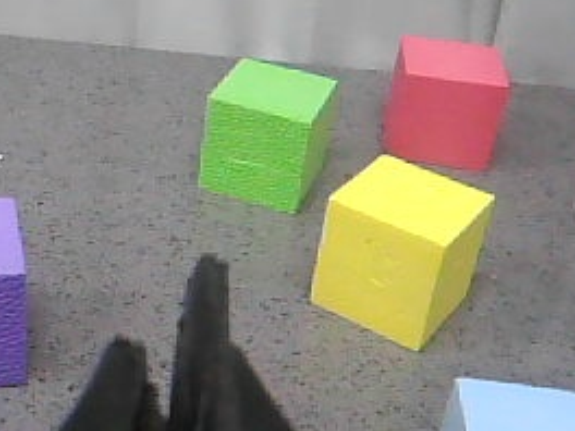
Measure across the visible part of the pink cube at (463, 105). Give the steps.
Physical size ≈ 6.8 cm
Endpoints: (391, 93), (505, 112)
Size in the image = sqrt((505 - 391)^2 + (112 - 93)^2) = 116 px
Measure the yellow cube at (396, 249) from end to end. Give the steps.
Physical size ≈ 8.3 cm
Endpoints: (367, 327), (427, 170)
Size in the image = sqrt((427 - 367)^2 + (327 - 170)^2) = 168 px
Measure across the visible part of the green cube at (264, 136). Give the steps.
Physical size ≈ 7.9 cm
Endpoints: (250, 200), (280, 69)
Size in the image = sqrt((280 - 250)^2 + (200 - 69)^2) = 134 px
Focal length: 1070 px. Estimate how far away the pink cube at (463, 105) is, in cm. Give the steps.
Distance = focal length * physical size / size in the image = 1070 * 6.8 / 116 = 62.7 cm
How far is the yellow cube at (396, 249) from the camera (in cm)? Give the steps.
Distance = focal length * physical size / size in the image = 1070 * 8.3 / 168 = 52.9 cm
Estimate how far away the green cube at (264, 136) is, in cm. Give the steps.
Distance = focal length * physical size / size in the image = 1070 * 7.9 / 134 = 63.1 cm
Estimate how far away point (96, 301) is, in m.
0.521
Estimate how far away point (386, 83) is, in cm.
77.0
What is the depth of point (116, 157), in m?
0.645
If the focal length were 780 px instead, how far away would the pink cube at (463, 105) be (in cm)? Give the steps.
Distance = focal length * physical size / size in the image = 780 * 6.8 / 116 = 45.7 cm
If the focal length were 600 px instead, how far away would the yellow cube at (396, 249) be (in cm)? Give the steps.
Distance = focal length * physical size / size in the image = 600 * 8.3 / 168 = 29.6 cm
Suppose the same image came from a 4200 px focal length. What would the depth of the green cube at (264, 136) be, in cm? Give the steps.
Distance = focal length * physical size / size in the image = 4200 * 7.9 / 134 = 247.6 cm
